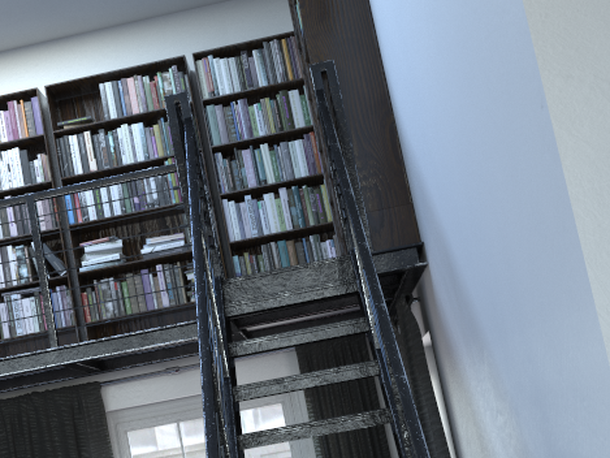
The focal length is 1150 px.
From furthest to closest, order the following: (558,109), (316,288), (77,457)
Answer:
(77,457) → (316,288) → (558,109)

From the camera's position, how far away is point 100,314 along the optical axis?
21.5ft

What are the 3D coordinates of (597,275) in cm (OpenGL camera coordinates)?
(52, -8, -214)

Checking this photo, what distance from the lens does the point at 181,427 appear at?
22.3 feet

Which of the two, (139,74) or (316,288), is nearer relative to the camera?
(316,288)

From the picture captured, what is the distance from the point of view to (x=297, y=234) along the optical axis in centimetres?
672

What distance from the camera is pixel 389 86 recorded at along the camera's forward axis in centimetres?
486

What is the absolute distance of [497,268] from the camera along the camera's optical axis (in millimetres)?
3091

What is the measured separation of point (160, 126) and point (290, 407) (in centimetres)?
182

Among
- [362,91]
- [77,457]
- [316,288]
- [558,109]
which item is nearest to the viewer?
[558,109]

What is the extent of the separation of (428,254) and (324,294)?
0.44m

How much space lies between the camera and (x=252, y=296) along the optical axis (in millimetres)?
4671

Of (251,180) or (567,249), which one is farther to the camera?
(251,180)

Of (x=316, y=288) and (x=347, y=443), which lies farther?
(x=347, y=443)

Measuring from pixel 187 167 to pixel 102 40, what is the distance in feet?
9.37

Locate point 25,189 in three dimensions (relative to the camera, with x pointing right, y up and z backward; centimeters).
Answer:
(-165, 24, -670)

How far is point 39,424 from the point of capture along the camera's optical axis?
21.6 ft

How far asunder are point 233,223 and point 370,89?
1901 millimetres

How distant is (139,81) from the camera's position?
22.2 feet

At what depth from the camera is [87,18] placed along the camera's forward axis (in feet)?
22.6

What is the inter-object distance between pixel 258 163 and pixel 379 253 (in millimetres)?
2094

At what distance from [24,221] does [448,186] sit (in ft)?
11.8

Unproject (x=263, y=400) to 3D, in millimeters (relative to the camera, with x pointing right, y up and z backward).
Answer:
(-247, -1013, -6804)
